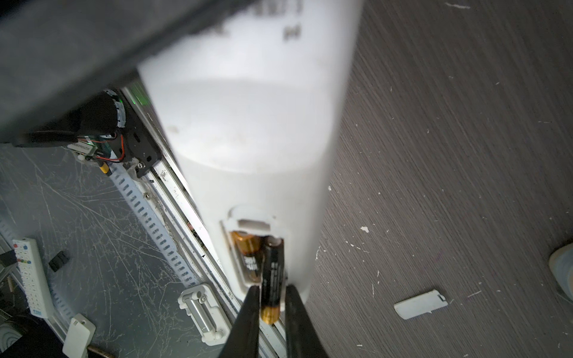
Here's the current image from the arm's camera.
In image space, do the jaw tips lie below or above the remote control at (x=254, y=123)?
Below.
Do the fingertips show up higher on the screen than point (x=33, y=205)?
No.
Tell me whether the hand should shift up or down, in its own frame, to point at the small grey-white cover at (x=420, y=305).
Down.
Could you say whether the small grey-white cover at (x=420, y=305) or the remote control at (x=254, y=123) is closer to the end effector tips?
The remote control.
